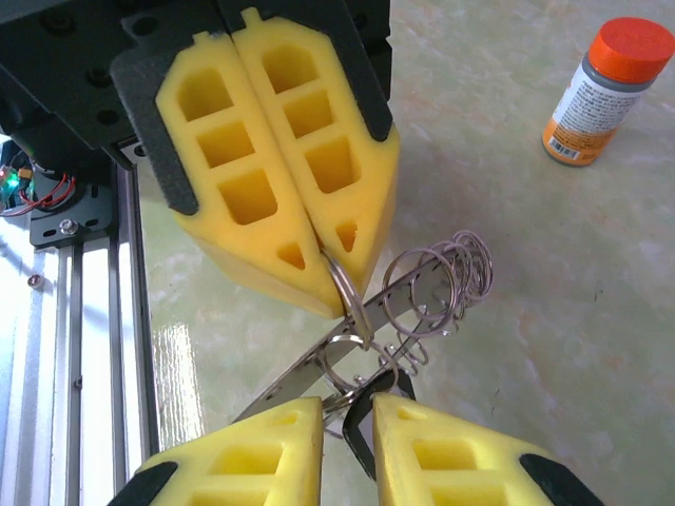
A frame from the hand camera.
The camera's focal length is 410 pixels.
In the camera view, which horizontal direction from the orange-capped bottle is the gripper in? Left
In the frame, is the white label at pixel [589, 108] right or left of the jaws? Right
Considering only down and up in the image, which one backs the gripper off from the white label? Down
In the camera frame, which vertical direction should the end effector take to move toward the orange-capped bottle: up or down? Up
